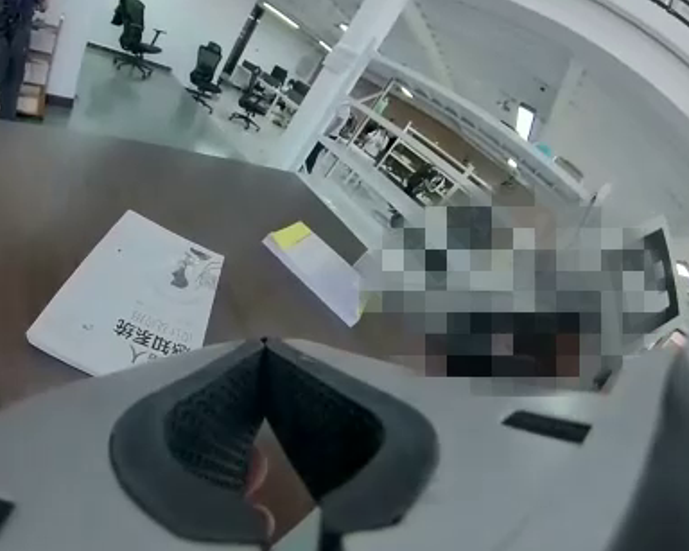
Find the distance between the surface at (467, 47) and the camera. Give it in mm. It's about 2803 millimeters away.
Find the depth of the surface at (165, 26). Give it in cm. Roughly 247.4 centimeters.
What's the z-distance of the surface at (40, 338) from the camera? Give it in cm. It's about 17.3 centimeters away.
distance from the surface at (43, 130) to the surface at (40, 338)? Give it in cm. The distance is about 48.2 centimeters.
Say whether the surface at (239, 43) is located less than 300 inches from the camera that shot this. Yes.
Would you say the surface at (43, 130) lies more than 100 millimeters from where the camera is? Yes.
